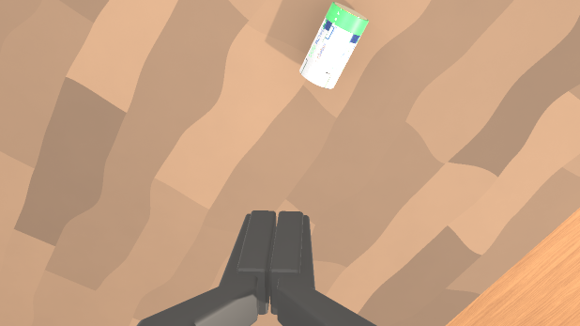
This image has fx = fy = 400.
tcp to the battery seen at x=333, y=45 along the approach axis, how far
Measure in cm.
That'd be 15.5cm.
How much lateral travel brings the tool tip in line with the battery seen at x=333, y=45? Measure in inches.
Maybe 0.8in to the right.
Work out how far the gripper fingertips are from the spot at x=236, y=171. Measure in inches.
8.2in in a straight line.
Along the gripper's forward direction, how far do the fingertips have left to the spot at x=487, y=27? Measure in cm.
Around 18.2cm forward.
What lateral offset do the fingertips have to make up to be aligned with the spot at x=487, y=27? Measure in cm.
About 12.7cm to the right.
